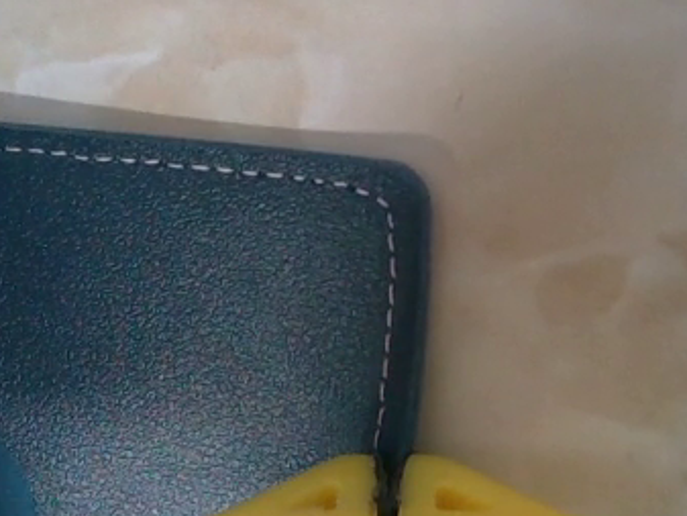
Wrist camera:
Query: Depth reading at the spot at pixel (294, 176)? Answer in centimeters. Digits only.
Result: 8.8
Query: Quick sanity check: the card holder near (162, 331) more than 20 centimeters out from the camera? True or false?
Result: False.
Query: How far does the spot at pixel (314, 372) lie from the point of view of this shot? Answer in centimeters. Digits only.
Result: 9.6
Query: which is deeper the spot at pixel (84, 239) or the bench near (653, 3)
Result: spot at pixel (84, 239)
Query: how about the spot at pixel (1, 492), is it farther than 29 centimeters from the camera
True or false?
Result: False.
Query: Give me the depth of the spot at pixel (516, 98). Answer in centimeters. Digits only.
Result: 7.8
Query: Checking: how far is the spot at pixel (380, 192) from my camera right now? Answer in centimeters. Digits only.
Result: 8.6
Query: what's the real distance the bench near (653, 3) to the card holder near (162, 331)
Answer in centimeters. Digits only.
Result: 6.7
